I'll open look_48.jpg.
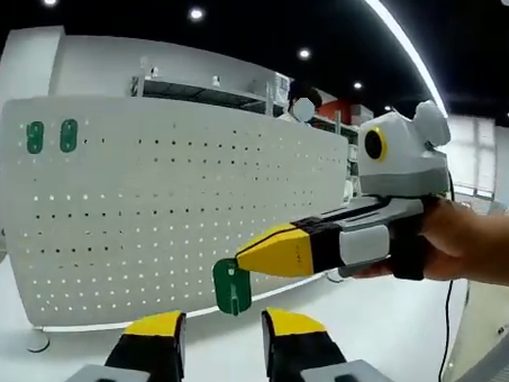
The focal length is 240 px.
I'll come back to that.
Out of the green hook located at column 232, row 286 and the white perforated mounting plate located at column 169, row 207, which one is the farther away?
white perforated mounting plate

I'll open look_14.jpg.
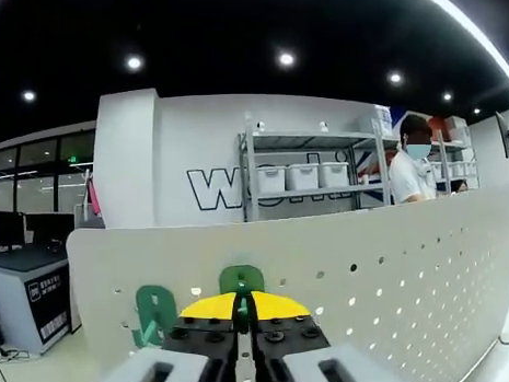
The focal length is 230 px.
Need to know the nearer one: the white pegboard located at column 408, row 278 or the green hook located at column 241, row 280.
green hook

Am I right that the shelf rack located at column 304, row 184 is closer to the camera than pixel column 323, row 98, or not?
Yes

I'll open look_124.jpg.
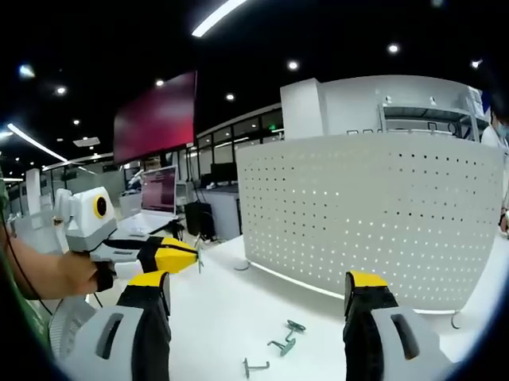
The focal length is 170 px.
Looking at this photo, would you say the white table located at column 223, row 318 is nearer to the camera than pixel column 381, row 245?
No

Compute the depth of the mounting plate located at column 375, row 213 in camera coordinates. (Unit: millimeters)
255

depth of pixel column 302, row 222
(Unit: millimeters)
372

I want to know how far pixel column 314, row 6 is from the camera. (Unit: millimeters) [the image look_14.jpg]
1694

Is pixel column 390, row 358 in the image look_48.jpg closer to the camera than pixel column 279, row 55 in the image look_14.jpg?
Yes

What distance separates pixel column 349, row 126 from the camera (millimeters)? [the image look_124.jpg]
2222

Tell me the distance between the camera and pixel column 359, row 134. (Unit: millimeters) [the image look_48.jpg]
191

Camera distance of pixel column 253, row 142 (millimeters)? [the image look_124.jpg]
4182

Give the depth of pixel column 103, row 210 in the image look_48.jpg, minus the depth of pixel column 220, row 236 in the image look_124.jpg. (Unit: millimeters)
-2339

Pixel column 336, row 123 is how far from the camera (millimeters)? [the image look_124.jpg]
2358

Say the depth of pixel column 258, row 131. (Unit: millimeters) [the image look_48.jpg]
414

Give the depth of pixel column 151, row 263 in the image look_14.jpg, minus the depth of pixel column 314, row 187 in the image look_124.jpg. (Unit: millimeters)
-218

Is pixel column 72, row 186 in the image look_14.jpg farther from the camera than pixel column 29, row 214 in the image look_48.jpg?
Yes

